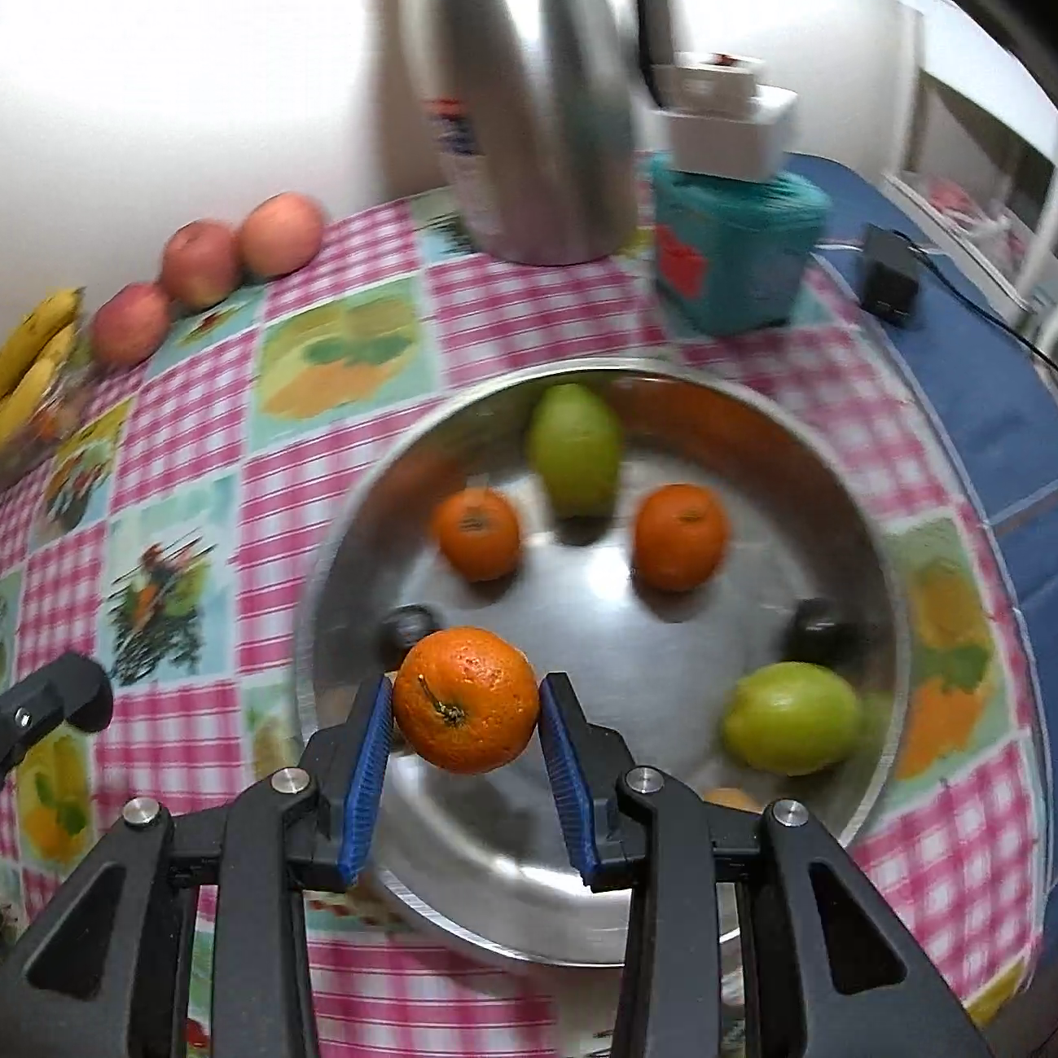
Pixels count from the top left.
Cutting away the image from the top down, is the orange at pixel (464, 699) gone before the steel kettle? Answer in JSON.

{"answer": "no"}

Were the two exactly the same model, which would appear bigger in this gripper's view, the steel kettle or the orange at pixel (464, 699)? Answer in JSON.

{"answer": "the orange"}

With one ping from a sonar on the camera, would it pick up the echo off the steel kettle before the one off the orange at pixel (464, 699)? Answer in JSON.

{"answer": "no"}

